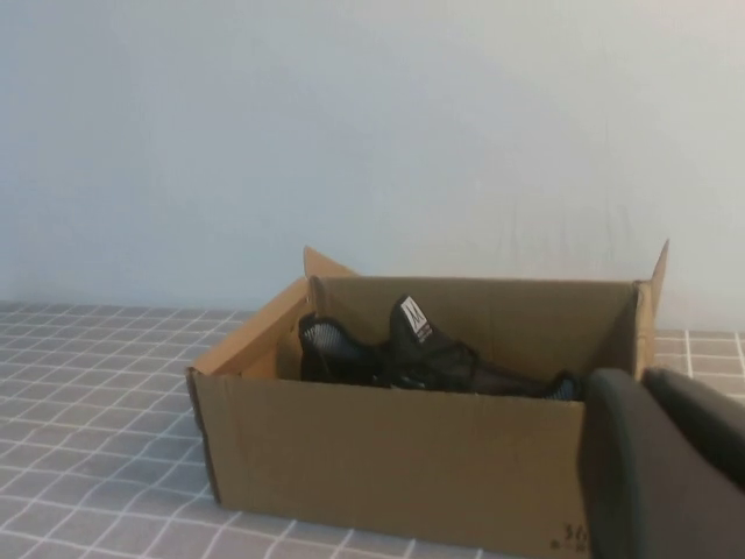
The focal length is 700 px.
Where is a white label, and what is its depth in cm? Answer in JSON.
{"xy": [417, 320], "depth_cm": 61.7}
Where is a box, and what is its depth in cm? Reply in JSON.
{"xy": [472, 471], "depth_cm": 46.8}
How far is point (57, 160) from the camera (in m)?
1.001
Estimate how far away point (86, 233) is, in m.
1.042
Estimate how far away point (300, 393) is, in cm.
49.7
